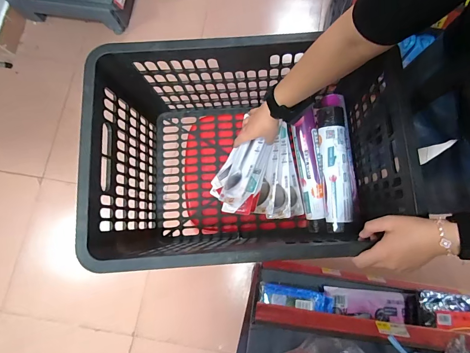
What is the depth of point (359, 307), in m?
0.897
